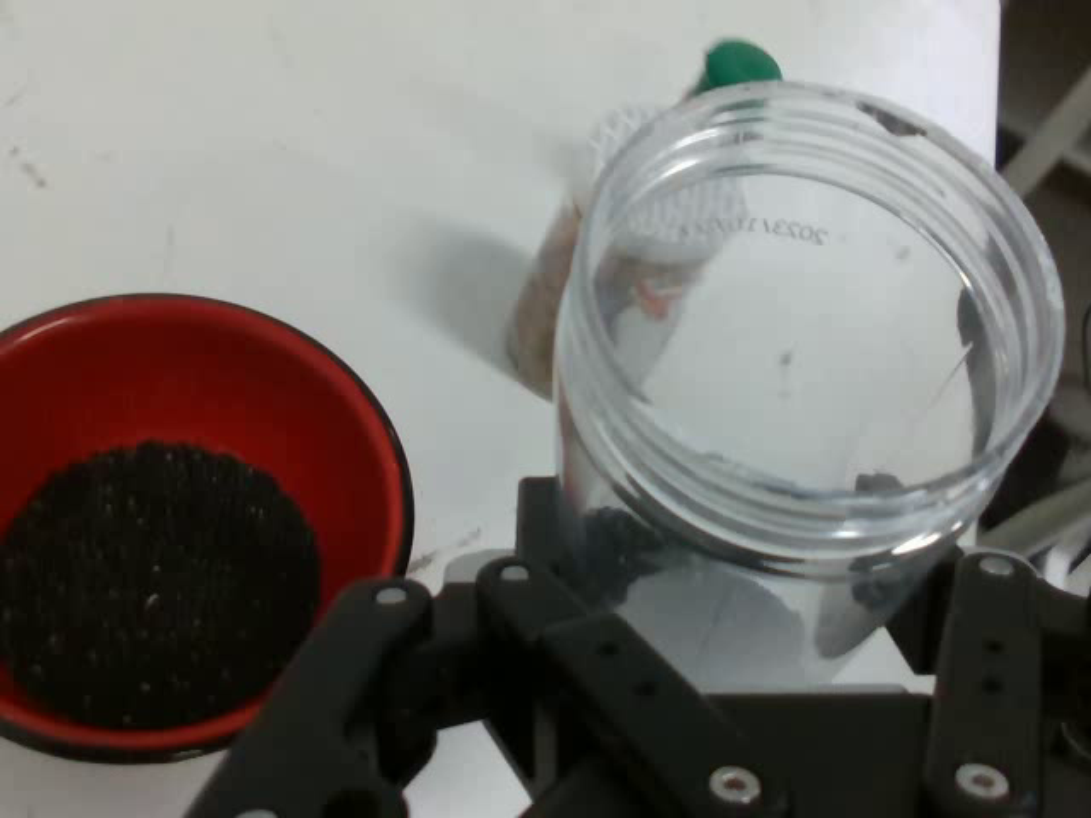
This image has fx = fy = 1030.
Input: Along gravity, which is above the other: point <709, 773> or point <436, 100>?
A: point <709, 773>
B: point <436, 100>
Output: A
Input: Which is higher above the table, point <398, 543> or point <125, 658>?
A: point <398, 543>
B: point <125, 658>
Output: A
